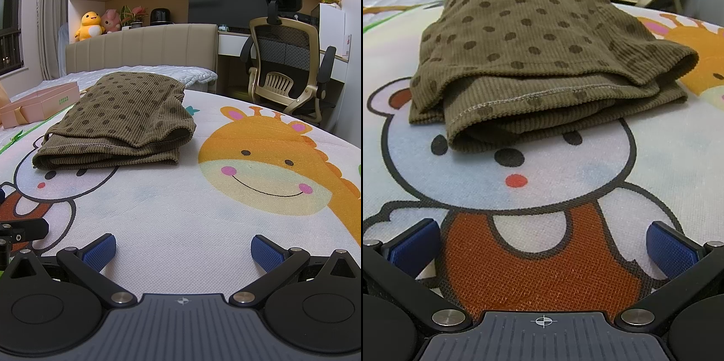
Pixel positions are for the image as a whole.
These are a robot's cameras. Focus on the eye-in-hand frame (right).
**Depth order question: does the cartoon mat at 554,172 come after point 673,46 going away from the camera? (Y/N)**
N

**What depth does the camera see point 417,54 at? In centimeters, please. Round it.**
33 cm

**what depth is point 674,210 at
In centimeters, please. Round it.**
18 cm

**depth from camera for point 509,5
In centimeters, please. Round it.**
27 cm

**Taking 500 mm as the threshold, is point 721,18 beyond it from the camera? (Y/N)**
Y

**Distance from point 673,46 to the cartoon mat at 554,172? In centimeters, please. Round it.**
16 cm

